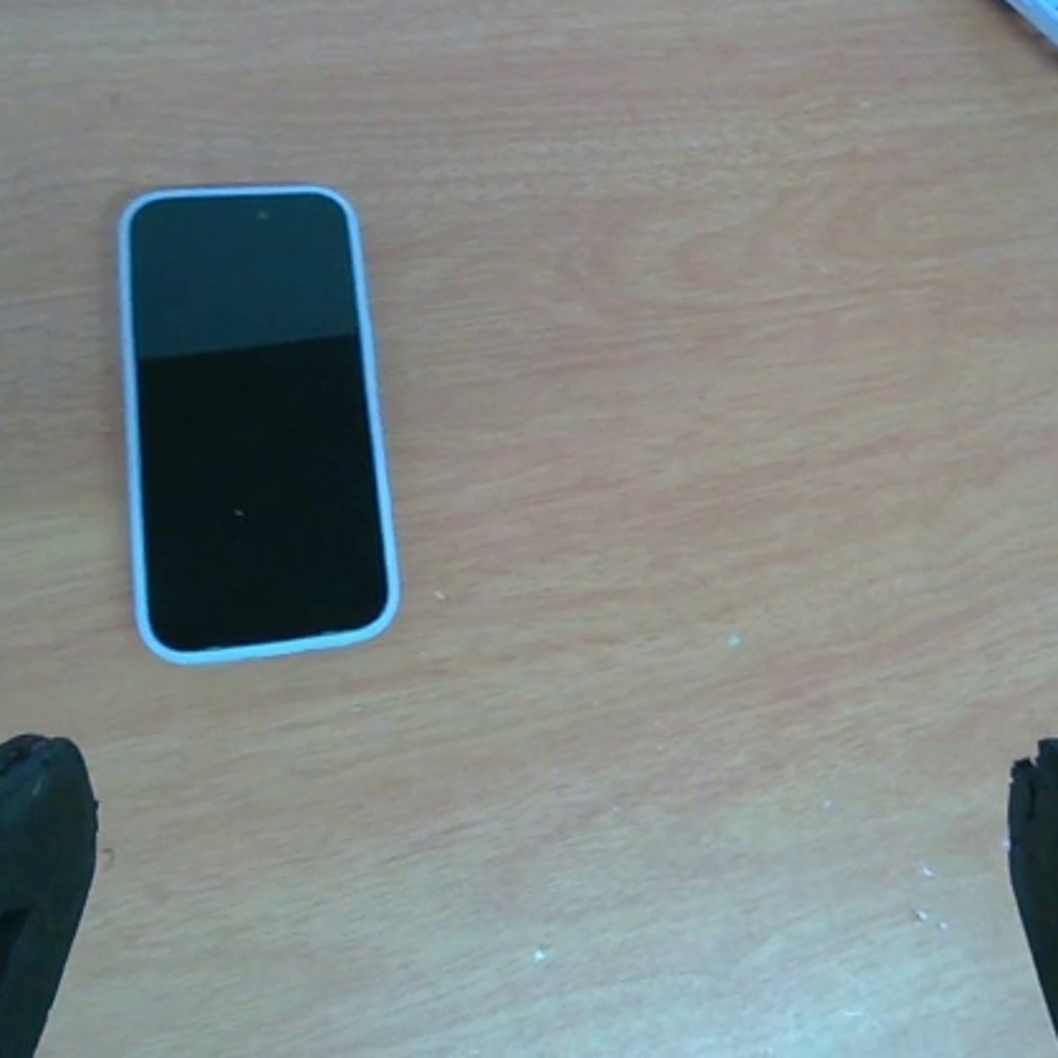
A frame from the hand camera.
<question>Quick check: width of the phone? I need it in millimeters.</question>
<answer>75</answer>
<question>Check the length of the phone. I need it in millimeters.</question>
<answer>151</answer>
